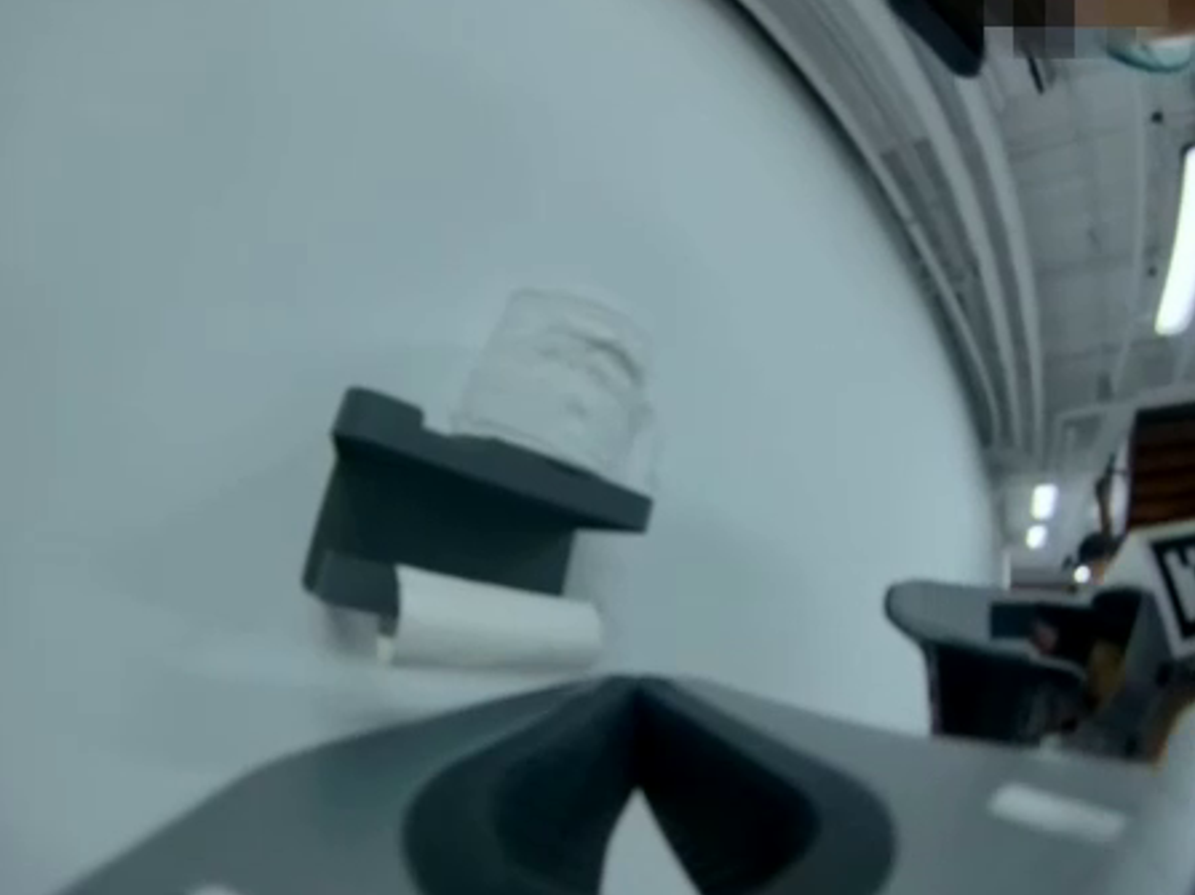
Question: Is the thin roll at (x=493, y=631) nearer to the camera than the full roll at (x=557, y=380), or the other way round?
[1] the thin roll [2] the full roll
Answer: 1

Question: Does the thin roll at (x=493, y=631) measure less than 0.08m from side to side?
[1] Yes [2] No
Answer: 1

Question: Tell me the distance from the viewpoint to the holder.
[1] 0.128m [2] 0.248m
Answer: 2

